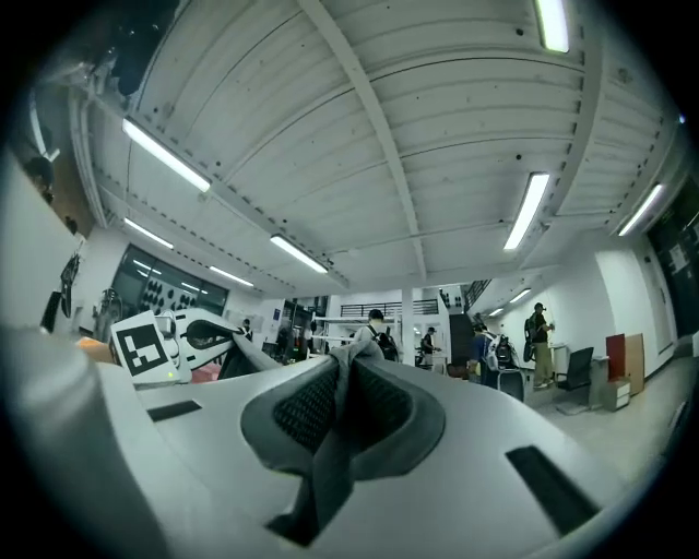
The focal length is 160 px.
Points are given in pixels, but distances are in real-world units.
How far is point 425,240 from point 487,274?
1.834 metres

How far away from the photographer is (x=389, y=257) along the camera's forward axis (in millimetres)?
3050

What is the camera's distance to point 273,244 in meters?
2.892

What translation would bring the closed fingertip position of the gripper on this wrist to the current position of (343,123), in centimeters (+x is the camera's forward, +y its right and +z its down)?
(99.6, -5.2, -133.6)

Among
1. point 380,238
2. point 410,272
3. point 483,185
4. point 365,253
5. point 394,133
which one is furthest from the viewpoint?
point 410,272

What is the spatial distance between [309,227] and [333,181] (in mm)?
922

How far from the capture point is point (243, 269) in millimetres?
3938

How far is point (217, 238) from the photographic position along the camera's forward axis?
2.806m

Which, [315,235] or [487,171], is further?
[315,235]

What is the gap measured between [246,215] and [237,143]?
3.049 ft

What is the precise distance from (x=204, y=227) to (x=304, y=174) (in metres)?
2.449

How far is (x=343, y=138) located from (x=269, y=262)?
3.178 meters

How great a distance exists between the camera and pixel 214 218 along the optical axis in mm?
2268

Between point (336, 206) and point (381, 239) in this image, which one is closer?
point (336, 206)

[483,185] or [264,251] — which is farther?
[264,251]

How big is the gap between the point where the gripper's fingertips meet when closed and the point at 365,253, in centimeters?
295.1

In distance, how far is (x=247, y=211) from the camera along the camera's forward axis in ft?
6.325

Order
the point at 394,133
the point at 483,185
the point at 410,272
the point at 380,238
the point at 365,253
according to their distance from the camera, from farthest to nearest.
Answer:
the point at 410,272
the point at 365,253
the point at 380,238
the point at 483,185
the point at 394,133

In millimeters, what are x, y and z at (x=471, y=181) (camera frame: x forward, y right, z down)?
(1407, 1312, -1013)

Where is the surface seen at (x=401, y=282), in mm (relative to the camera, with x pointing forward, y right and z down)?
(3715, 1182, 171)

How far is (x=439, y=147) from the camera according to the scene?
46.33 inches

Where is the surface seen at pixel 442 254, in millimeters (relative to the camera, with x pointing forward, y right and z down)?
(2737, 1673, -362)

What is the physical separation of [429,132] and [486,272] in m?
3.072

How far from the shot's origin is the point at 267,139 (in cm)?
120.4

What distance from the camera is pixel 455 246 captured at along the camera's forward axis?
8.109 feet

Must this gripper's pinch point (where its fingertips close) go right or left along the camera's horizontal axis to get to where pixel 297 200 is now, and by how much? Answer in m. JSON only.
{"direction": "left", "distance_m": 0.669}
